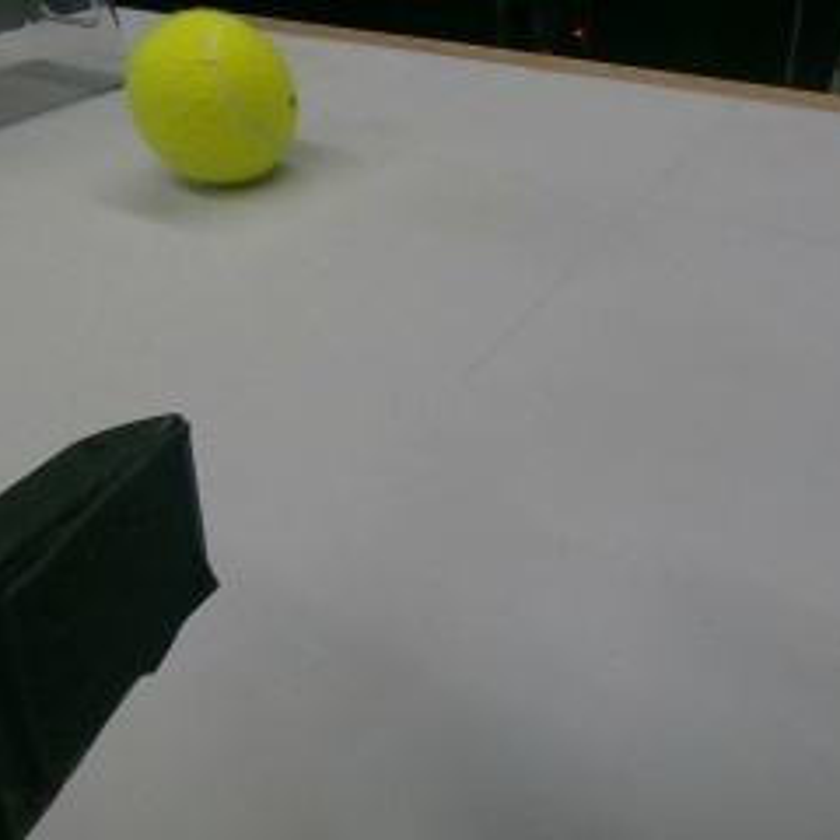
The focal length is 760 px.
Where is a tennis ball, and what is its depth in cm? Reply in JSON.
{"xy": [208, 82], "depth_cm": 28.3}
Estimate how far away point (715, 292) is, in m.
0.25
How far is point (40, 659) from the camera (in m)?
0.06
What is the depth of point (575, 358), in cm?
22.4
